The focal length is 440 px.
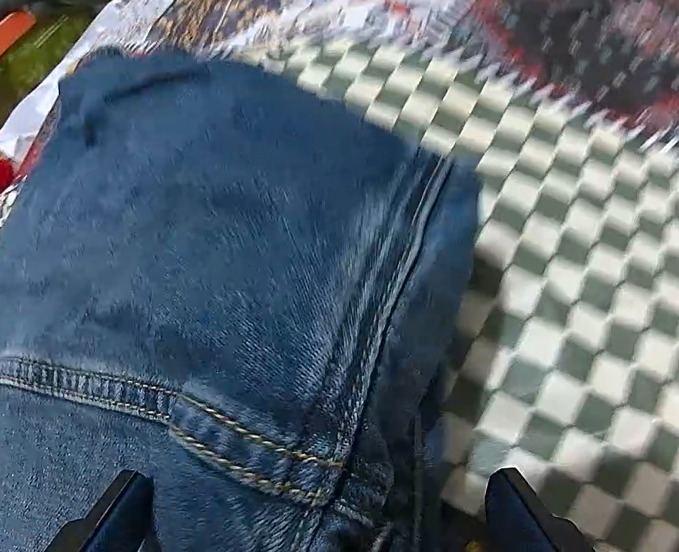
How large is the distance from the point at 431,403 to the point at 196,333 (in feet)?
0.262

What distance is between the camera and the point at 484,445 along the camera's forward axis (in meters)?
0.140

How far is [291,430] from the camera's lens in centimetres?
9.5

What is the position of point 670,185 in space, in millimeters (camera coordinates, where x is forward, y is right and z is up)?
(157, 150, 48)

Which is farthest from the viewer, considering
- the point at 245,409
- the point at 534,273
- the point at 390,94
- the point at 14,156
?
the point at 14,156

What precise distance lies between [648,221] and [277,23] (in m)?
0.263

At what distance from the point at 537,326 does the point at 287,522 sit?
0.365 ft

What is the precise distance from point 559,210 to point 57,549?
0.658ft

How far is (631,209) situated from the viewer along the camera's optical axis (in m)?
0.159

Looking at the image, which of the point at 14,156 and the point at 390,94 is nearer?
the point at 390,94

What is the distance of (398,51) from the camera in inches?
8.59

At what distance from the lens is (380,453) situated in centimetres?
9.9

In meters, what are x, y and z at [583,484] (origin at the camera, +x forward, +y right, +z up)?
(0.120, 0.084, -0.066)

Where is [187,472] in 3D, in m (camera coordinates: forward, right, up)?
(0.096, -0.038, -0.048)

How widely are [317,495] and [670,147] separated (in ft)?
0.720

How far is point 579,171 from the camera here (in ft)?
0.573

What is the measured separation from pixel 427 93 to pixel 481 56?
0.044 metres

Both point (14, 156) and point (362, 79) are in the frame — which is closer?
point (362, 79)

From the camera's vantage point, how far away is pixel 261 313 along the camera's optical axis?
109 millimetres

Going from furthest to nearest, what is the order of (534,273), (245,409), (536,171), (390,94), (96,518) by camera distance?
(390,94) → (536,171) → (534,273) → (245,409) → (96,518)

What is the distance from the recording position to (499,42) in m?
0.216

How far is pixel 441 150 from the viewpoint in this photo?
0.195 metres

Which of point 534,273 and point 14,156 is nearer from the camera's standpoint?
point 534,273
